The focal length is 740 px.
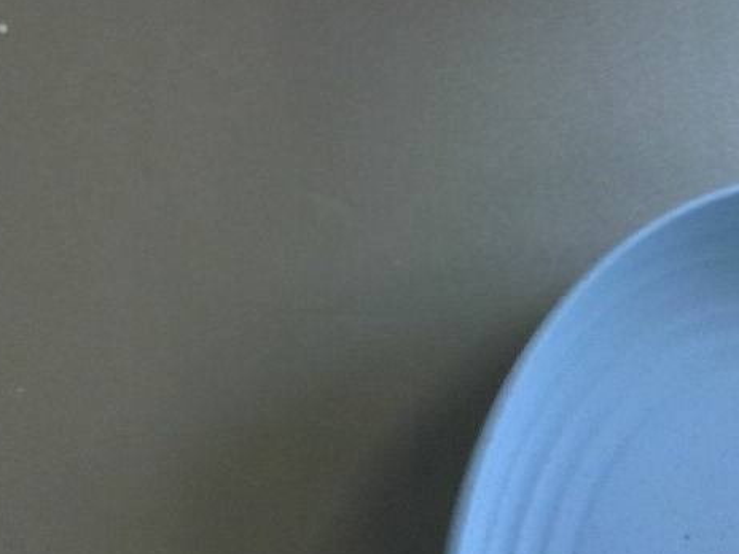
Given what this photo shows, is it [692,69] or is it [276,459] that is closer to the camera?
[276,459]

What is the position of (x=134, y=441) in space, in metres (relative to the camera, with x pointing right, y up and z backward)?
(-0.053, -0.037, -0.167)

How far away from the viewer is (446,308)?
0.627 ft

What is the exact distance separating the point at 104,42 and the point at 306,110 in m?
0.05

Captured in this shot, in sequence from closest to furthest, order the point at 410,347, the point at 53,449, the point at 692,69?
1. the point at 53,449
2. the point at 410,347
3. the point at 692,69

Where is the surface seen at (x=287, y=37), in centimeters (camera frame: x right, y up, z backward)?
(-2.0, 6.0, -18.5)

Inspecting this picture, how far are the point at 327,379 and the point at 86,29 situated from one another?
9.9 cm

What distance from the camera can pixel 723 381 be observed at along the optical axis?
0.20 m

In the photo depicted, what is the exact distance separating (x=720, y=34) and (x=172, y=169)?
0.554 feet

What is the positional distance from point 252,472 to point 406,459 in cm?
3.8

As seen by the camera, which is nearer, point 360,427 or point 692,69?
point 360,427

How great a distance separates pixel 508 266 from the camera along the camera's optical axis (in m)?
0.20

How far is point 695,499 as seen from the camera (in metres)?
0.19

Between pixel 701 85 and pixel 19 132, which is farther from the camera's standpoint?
pixel 701 85

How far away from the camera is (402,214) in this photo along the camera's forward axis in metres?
0.19

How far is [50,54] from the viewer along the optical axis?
16.9 centimetres

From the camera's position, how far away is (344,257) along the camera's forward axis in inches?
7.27

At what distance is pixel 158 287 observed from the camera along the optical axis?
6.75 inches

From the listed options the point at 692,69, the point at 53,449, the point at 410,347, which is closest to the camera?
the point at 53,449

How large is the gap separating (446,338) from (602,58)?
0.09 meters

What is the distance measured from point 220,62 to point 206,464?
9.5 cm

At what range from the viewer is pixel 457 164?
0.642 feet

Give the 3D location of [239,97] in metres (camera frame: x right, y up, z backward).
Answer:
(-0.032, 0.044, -0.181)
